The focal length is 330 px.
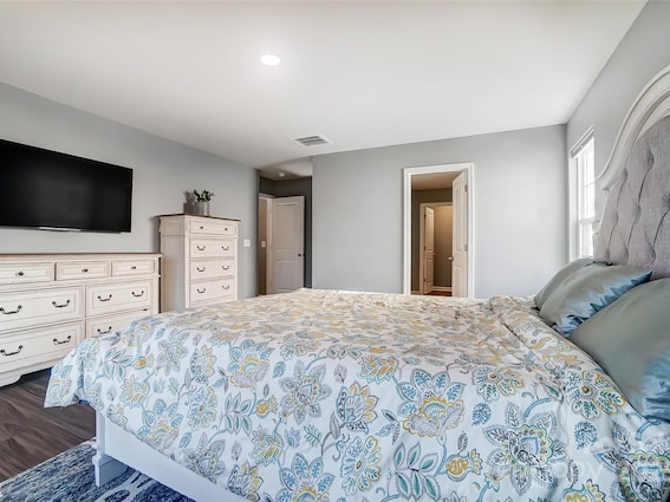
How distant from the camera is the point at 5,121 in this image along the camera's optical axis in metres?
2.70

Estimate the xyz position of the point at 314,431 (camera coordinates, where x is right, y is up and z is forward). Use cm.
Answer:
(-6, -57, 103)

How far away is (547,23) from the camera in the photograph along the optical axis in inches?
78.5

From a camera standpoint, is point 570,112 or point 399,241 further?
point 399,241

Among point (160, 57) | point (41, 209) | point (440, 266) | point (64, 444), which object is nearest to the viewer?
point (64, 444)

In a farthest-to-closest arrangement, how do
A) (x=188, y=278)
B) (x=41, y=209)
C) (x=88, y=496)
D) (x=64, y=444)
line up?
(x=188, y=278) → (x=41, y=209) → (x=64, y=444) → (x=88, y=496)

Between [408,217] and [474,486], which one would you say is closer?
[474,486]

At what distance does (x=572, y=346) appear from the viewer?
1035mm

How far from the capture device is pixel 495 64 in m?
2.42

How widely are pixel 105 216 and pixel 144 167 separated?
0.81 m

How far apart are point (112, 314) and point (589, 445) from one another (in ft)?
11.8

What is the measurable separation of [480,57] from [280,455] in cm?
267

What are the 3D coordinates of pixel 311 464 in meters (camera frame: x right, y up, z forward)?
(-0.07, -0.66, 1.02)

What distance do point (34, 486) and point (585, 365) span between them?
7.46ft

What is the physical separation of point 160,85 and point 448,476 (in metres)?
3.19

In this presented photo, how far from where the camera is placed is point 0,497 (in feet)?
4.60

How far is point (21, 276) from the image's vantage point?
2.49m

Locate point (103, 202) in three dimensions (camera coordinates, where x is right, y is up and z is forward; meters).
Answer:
(-2.38, 0.50, 3.31)

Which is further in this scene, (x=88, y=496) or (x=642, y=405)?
(x=88, y=496)

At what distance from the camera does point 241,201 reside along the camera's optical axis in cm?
531

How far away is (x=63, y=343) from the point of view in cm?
272

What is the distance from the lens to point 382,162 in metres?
4.44

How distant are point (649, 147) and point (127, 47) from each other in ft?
9.85
